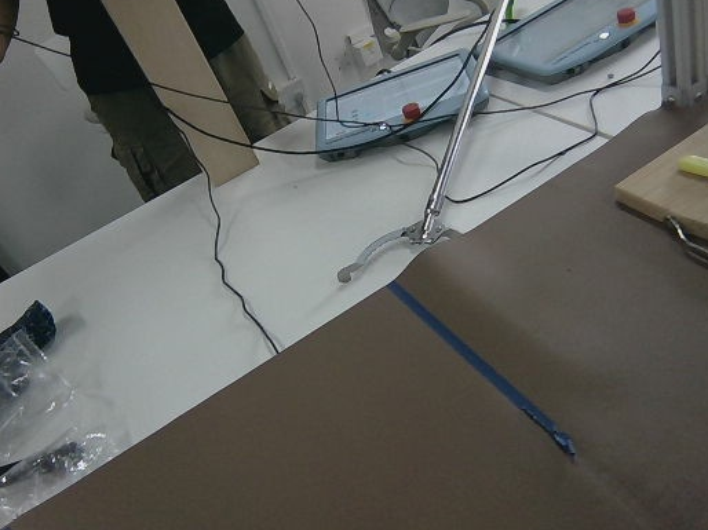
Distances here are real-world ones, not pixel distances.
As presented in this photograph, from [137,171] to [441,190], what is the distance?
904 millimetres

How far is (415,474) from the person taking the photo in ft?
1.490

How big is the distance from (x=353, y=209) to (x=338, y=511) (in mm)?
545

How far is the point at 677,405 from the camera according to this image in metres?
0.424

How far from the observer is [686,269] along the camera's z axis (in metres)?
0.508

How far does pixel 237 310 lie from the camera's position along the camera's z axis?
85.2cm

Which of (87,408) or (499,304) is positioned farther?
(87,408)

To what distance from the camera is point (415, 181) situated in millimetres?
936

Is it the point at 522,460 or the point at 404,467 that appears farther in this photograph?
the point at 404,467

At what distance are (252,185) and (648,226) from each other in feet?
2.318

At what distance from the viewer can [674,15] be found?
60.5 centimetres

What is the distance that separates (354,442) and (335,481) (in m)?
0.033

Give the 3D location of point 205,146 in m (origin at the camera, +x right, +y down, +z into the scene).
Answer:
(-0.252, -0.202, 1.093)

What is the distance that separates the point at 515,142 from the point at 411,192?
169 millimetres

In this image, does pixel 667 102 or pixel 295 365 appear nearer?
pixel 295 365

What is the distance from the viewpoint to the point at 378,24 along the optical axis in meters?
1.924

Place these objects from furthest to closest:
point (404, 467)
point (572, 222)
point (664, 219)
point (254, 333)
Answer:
1. point (254, 333)
2. point (572, 222)
3. point (664, 219)
4. point (404, 467)

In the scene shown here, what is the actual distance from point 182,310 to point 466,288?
0.467m

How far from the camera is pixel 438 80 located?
3.585 ft

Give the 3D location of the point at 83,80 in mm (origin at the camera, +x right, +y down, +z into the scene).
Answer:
(-587, -401, 1396)

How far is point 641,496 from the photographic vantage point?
0.389 meters

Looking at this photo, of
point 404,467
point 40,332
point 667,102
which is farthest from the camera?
point 40,332

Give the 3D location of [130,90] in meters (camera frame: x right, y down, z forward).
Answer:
(-0.475, -0.371, 1.364)
